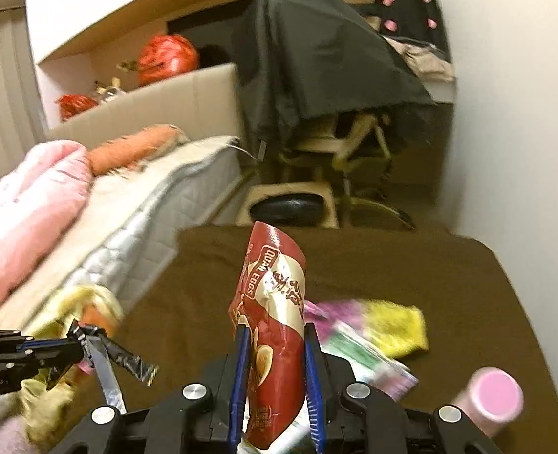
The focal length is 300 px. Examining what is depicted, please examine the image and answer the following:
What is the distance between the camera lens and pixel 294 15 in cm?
80.7

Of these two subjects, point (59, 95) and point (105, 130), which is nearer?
point (105, 130)

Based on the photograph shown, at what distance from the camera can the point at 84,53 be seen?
5.733 ft

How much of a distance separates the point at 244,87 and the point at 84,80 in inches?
65.86

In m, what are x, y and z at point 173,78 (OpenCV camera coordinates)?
(-0.496, -0.725, 1.268)

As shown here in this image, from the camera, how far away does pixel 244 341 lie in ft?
0.34

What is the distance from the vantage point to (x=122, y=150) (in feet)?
3.79

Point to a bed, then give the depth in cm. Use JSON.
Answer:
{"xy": [78, 203], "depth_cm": 77.9}

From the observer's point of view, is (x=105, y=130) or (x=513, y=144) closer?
(x=513, y=144)

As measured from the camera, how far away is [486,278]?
36.7 cm

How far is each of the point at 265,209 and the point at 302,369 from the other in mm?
908

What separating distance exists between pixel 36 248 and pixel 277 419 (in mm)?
710

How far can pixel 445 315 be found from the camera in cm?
32.1

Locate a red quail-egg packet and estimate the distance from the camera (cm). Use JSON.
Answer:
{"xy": [274, 321], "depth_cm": 10.7}

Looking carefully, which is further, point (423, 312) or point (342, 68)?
point (342, 68)

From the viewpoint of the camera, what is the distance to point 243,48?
1010mm

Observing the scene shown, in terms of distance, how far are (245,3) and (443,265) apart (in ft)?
6.21

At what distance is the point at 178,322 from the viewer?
1.124 ft

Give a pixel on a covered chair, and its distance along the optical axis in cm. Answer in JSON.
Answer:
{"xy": [323, 76], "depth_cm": 85.6}

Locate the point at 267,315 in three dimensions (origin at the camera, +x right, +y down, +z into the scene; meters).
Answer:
(-0.004, 0.033, 0.110)

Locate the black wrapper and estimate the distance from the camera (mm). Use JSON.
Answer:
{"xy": [129, 360], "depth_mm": 188}
